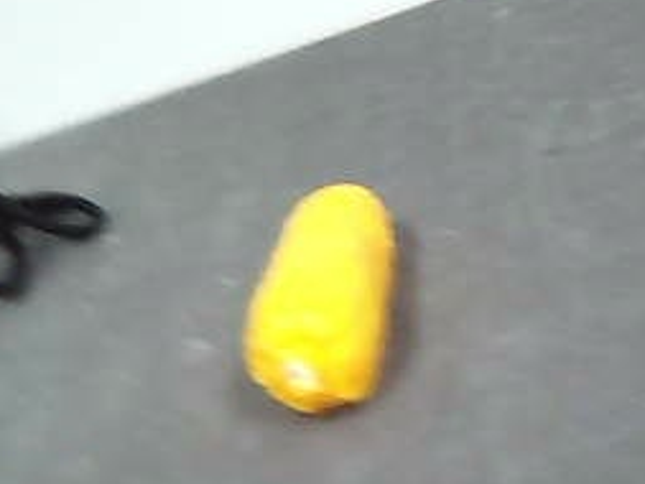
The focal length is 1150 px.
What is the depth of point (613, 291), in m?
0.40
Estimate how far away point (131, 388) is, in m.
0.46
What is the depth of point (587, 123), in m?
0.52
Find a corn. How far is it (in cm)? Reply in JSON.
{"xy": [319, 309], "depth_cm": 38.3}
